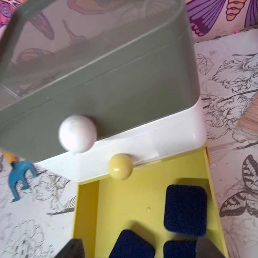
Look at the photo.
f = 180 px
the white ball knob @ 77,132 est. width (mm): 29
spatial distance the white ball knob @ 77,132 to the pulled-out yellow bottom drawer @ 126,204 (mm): 191
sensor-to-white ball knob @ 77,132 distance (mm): 134
